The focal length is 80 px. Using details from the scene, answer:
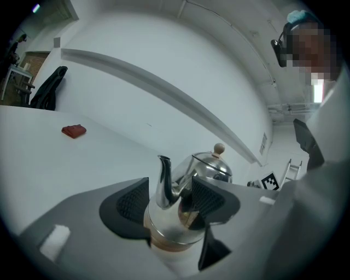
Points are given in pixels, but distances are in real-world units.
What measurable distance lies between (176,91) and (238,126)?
3.562 feet

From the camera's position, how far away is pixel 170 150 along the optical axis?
102.1cm

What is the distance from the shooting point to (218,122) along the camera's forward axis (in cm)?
107.5

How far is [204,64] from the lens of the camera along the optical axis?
833 mm

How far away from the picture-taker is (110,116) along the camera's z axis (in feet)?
2.499

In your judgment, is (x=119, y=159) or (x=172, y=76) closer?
(x=119, y=159)

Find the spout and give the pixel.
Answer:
[162, 180]

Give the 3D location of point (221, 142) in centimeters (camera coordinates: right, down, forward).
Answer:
(74.6, 4.7, 122.8)

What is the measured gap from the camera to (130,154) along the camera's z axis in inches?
20.17

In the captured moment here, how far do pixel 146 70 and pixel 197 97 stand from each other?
622 millimetres

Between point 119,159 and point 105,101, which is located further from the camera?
point 105,101

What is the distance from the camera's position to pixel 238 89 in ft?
3.469

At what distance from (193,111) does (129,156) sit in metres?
0.897

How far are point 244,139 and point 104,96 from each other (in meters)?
2.148

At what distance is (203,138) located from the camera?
1.126 m

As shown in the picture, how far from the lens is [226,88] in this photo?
0.975 meters

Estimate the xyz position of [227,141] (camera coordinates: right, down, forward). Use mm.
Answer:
(907, 40, 1275)

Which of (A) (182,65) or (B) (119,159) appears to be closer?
(B) (119,159)
